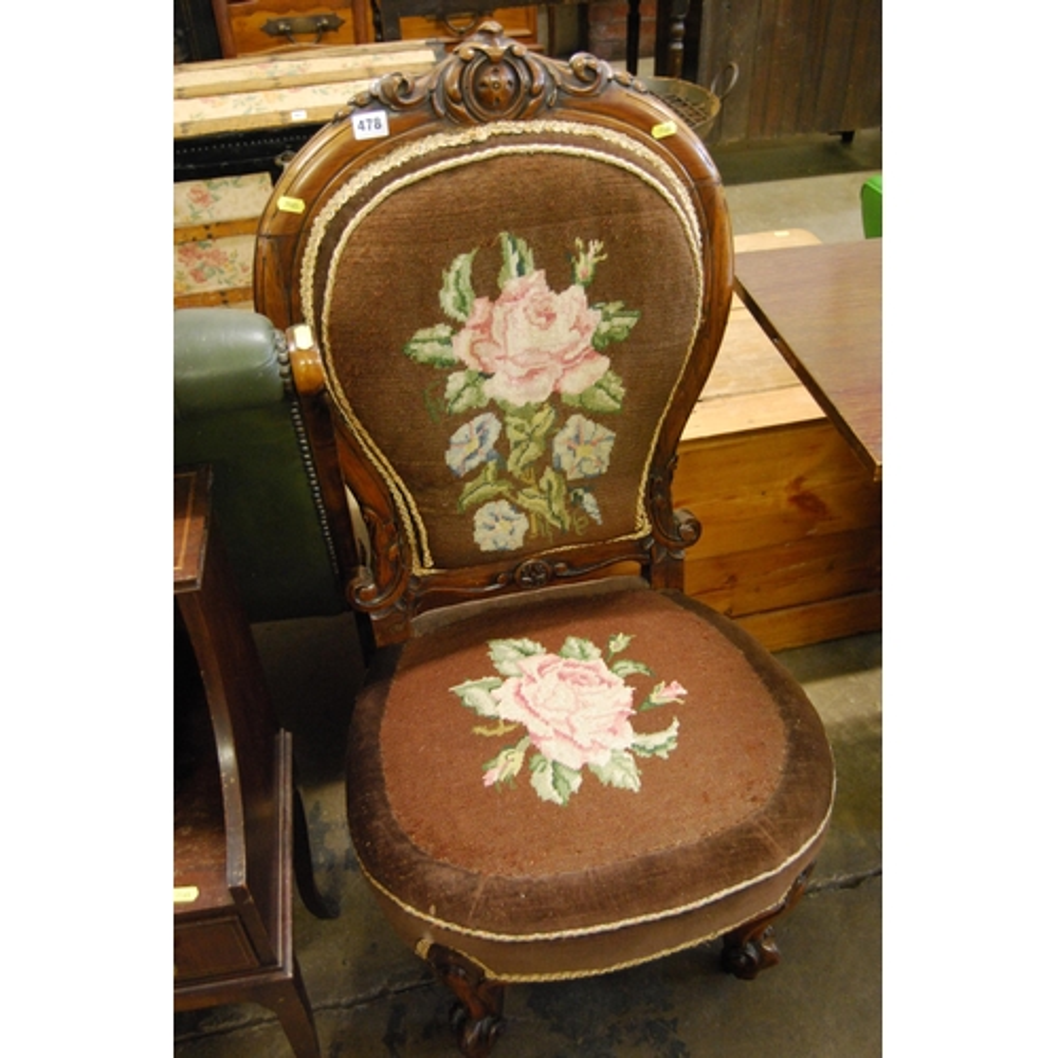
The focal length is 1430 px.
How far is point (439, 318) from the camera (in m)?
1.581
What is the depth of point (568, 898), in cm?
153.1
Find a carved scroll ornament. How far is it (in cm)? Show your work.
Location: (494, 81)
Edge pixels: (352, 100), (637, 81)
Size in the image = √((637 - 352)² + (100 - 81)²) = 286 px
Physical size ≈ 29.5 cm
Distance from the camera = focal length × physical size / size in the image = 1430 × 29.5 / 286 = 147.5 cm
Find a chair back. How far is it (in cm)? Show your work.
Location: (498, 320)
Edge pixels: (489, 595), (498, 28)
Size in the image = √((498 - 489)² + (595 - 28)²) = 567 px
Physical size ≈ 63.4 cm
Distance from the camera = focal length × physical size / size in the image = 1430 × 63.4 / 567 = 159.9 cm
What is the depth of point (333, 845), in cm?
216.2
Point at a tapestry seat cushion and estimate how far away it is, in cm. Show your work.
Location: (585, 779)
Edge pixels: (352, 800), (830, 762)
Size in the image = √((830 - 352)² + (800 - 762)²) = 480 px
Physical size ≈ 54.4 cm
Distance from the camera = focal length × physical size / size in the image = 1430 × 54.4 / 480 = 162.1 cm
